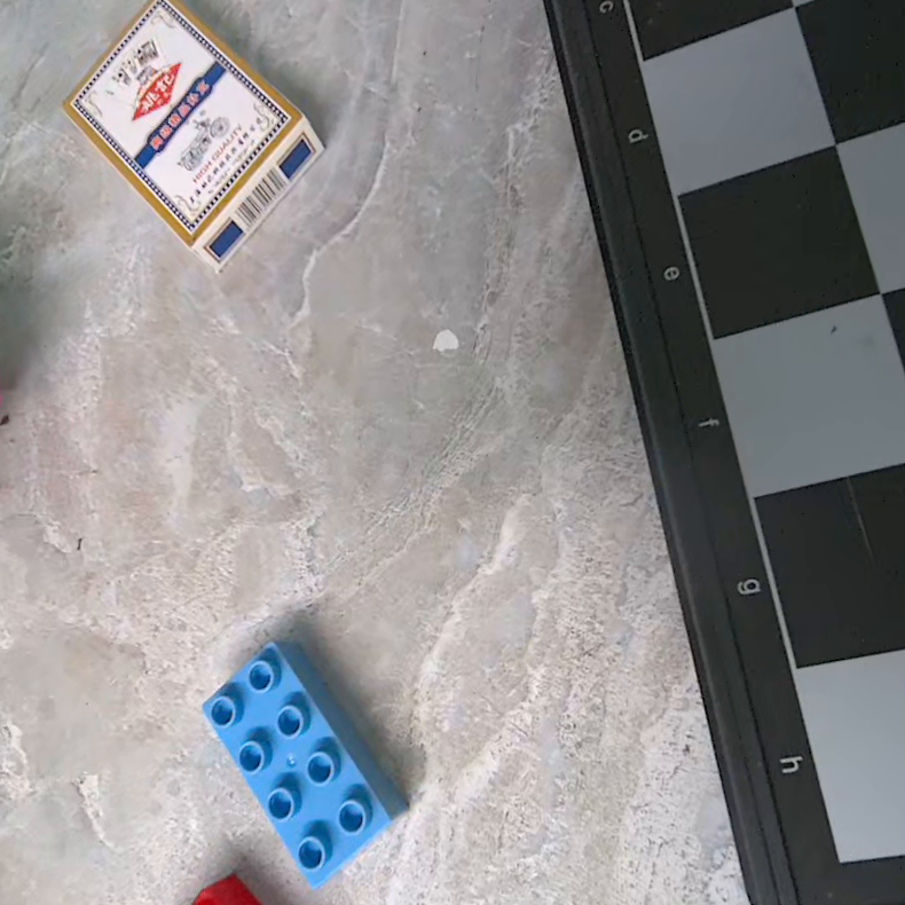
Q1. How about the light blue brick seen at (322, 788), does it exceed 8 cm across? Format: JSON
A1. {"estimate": false}

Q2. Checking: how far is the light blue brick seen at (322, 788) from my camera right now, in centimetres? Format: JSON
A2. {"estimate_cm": 23.0}

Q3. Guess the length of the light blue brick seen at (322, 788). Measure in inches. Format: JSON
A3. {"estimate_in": 2.4}

